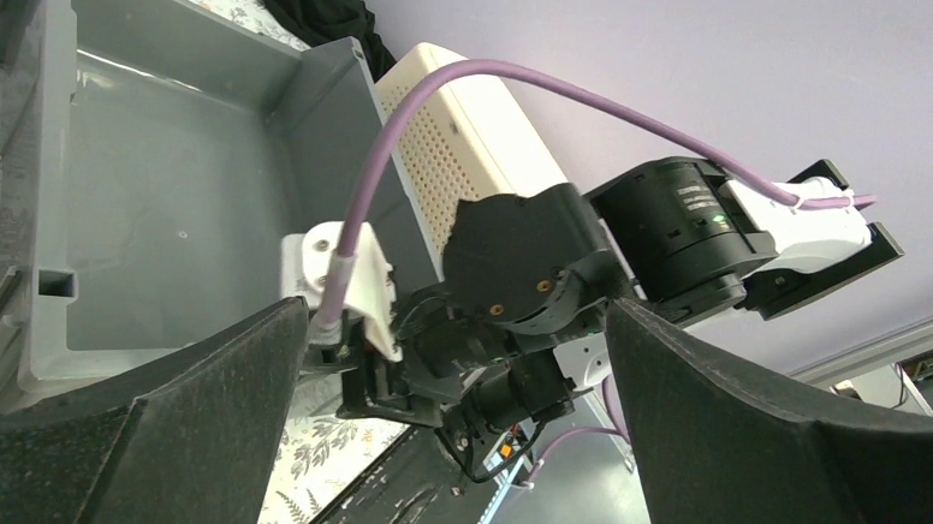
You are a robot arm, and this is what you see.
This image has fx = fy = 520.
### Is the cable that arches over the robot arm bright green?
No, that cable is purple.

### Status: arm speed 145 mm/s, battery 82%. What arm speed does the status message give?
The arm speed is given as 145 mm/s.

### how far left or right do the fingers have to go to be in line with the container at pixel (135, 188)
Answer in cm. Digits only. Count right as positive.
-30.1

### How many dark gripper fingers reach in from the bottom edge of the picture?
Two fingers.

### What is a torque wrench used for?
It is used to tighten bolts or nuts to a set amount of torque.

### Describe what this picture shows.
Between two dark gripper fingers, a black and white robot arm with a purple cable is seen beside an open grey bin and a cream box with a perforated side, against a pale wall.

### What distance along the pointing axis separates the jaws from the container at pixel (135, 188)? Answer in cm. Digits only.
25.8

